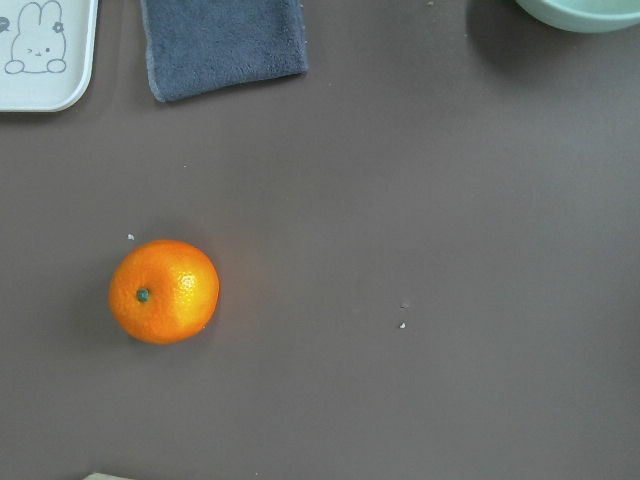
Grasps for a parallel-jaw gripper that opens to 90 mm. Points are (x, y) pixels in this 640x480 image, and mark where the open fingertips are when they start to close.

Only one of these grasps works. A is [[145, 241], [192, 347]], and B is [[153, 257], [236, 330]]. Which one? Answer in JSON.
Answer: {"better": "A", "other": "finger_hits_object"}

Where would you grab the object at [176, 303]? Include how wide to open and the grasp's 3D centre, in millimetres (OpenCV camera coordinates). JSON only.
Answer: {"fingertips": [[166, 229], [175, 354]], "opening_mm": 90, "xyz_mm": [-108, 38, 333]}

